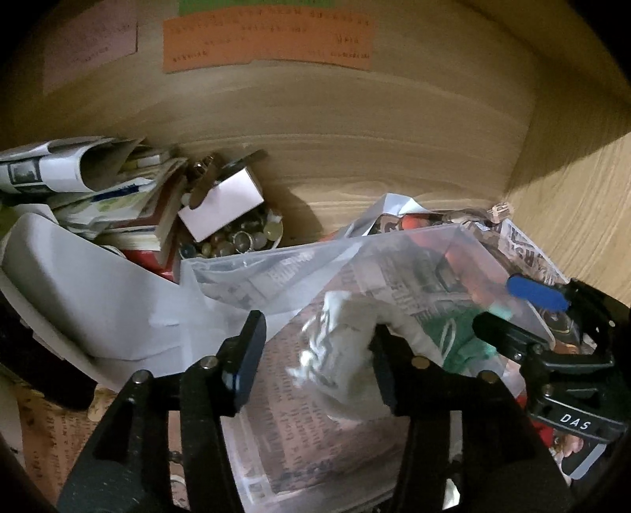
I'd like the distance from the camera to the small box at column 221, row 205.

Its depth is about 19cm.

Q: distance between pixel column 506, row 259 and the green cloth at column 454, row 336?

That's roughly 21cm.

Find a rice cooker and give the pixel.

I can't answer that: there isn't a rice cooker in the photo.

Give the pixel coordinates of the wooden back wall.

column 355, row 150

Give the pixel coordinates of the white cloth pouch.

column 347, row 355

